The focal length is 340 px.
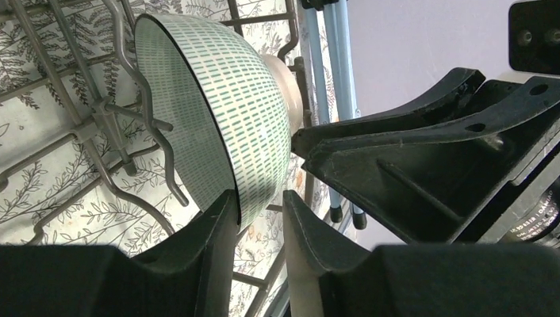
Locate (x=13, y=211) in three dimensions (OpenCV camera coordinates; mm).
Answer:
(-120, 24, 147)

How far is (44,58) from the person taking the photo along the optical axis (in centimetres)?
14.7

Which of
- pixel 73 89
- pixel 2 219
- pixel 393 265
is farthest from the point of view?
pixel 73 89

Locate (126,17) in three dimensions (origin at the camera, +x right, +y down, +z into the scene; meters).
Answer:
(-0.089, -0.082, 0.191)

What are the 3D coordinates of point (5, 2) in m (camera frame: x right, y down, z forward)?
(-0.116, -0.066, 0.137)

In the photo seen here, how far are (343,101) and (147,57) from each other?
307mm

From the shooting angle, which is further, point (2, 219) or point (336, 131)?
point (336, 131)

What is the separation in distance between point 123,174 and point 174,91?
0.207ft

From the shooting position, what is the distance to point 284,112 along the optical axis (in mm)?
154

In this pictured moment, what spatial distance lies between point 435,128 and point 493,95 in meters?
0.059

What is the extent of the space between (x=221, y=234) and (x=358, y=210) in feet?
1.342

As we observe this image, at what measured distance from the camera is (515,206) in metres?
0.167

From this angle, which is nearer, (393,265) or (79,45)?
(393,265)

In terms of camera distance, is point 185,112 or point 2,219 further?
point 185,112

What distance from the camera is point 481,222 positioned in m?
0.171

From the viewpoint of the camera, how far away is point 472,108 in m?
0.202

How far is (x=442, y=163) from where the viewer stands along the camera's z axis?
0.559 ft

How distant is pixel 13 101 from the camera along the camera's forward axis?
14.3cm

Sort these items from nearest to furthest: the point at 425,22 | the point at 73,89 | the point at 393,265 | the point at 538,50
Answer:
the point at 393,265
the point at 73,89
the point at 538,50
the point at 425,22

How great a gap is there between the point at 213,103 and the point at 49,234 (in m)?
0.115

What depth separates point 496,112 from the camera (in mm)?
165

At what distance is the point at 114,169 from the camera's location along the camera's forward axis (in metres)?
0.188

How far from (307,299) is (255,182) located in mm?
72
